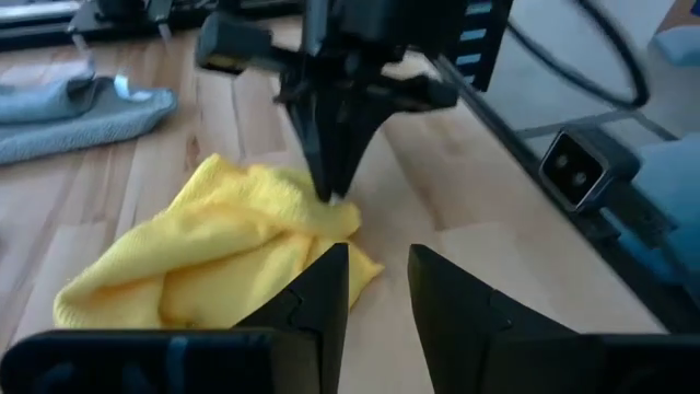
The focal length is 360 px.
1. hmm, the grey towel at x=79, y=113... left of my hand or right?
Left
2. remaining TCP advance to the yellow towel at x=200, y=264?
8.7 centimetres
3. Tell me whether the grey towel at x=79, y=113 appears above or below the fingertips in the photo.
Above
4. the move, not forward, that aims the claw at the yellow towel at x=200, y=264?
Left 10.1 centimetres and down 5.2 centimetres
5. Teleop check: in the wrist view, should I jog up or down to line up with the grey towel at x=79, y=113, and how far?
Up 1.9 centimetres
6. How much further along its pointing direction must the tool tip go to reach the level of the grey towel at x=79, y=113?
25.3 centimetres
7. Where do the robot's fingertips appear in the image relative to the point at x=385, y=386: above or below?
Above
